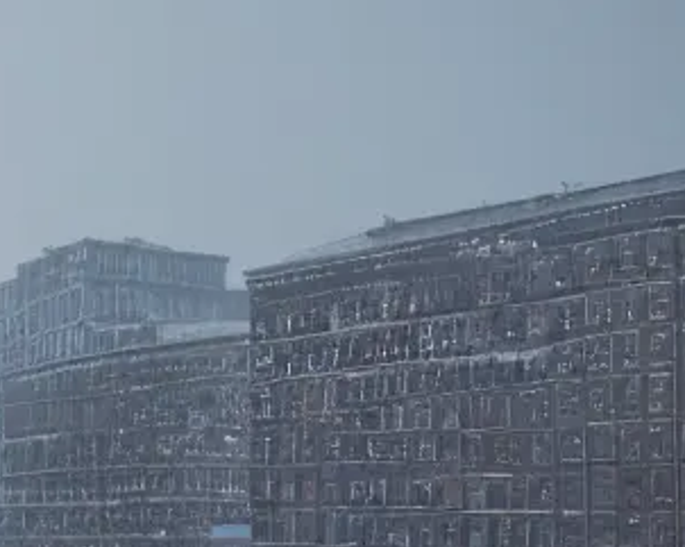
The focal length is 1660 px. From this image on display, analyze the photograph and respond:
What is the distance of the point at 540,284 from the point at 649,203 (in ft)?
23.5

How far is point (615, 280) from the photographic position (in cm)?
7330

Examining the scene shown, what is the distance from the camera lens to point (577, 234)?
75.1 m

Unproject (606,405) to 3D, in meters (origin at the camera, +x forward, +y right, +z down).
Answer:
(73.26, 11.62, 5.80)

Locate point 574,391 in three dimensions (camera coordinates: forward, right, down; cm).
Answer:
(7461, 1042, 530)

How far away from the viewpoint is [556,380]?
75593 millimetres

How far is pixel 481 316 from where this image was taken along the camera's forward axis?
79487 mm

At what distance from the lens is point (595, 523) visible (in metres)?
73.0

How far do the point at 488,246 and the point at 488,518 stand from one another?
12.9 m

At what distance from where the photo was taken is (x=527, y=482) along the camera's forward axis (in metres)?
76.3

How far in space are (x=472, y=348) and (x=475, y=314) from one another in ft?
5.38

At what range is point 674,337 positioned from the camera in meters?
71.0

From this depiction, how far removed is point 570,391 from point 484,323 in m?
6.36

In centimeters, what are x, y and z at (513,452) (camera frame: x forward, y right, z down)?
(7724, 797, 834)

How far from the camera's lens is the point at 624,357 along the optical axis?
72.7 meters

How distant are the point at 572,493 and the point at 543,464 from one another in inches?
90.6

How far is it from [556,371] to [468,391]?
5.77m

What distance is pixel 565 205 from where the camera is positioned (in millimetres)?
75884
